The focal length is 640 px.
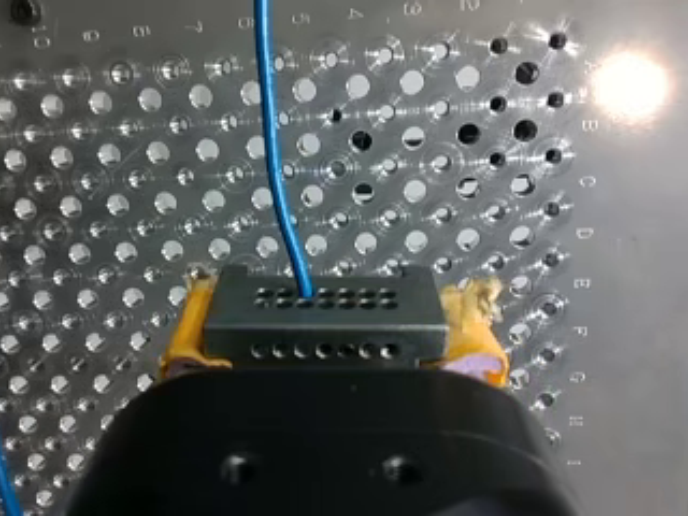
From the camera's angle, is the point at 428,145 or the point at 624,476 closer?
the point at 428,145

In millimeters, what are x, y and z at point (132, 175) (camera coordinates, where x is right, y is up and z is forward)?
(-86, 33, 258)

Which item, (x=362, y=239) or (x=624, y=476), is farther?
(x=624, y=476)

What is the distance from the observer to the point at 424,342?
11.3cm

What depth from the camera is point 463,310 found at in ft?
0.41

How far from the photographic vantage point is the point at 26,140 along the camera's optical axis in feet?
0.84

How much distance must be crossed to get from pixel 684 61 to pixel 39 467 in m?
0.32

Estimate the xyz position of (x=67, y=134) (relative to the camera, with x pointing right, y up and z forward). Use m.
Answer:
(-0.110, 0.049, 0.255)

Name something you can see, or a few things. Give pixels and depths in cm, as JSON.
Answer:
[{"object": "connector", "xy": [319, 310], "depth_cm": 11.5}]

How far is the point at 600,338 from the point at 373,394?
20.7 cm

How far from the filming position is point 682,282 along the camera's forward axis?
10.00 inches

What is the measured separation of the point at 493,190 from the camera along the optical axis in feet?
0.82

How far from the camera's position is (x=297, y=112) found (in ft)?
0.81

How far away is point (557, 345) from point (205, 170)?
15.9cm

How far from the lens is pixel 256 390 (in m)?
0.08

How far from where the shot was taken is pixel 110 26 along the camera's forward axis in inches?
9.54

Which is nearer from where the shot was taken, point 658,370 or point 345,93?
point 345,93

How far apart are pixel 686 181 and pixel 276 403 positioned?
0.22 meters
